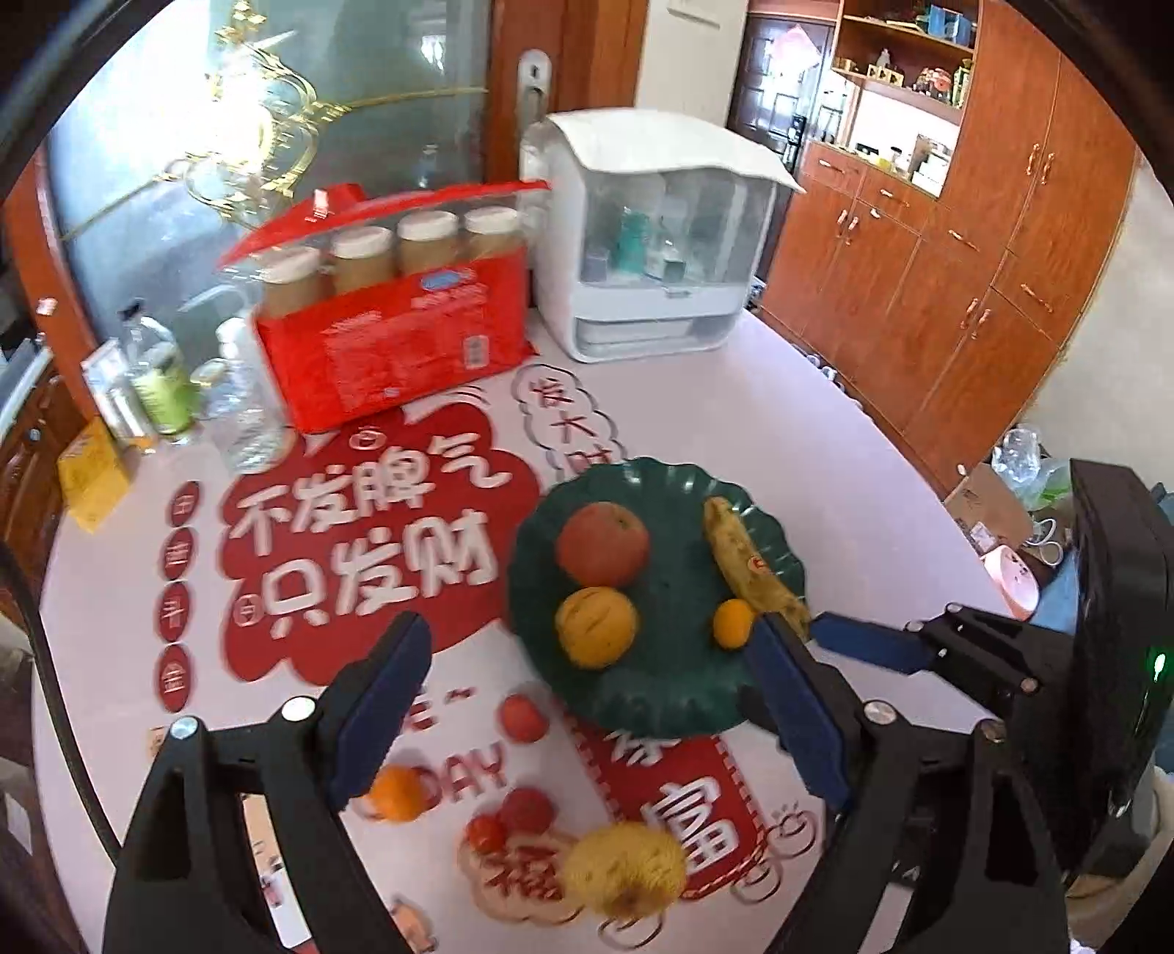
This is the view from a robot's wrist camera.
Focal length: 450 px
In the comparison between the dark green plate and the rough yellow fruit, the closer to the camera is the rough yellow fruit.
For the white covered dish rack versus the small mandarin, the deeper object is the white covered dish rack.
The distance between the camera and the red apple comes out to 307 mm.
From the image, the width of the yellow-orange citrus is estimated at 55 mm.
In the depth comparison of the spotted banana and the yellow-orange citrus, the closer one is the yellow-orange citrus.
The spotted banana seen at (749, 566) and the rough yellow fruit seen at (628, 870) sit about 234 mm from each other.
